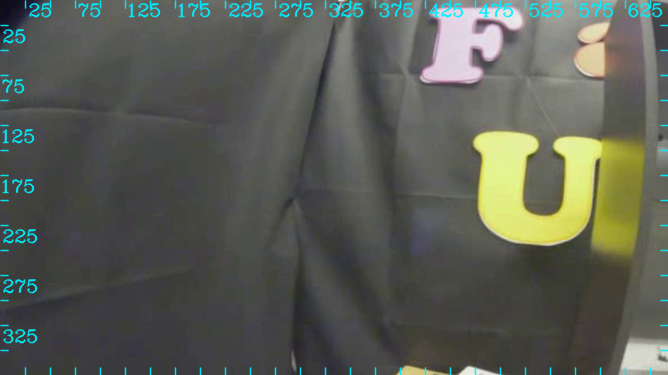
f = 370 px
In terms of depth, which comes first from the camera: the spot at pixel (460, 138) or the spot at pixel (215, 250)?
the spot at pixel (460, 138)
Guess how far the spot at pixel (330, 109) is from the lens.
56 centimeters
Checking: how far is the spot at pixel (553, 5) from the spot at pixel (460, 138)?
29 centimeters
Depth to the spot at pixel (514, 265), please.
37 centimeters
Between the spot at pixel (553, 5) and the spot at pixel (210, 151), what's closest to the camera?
the spot at pixel (553, 5)
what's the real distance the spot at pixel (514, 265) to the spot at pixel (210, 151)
51 centimeters
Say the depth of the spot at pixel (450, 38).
47 centimeters
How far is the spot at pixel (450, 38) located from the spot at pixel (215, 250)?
52 centimeters
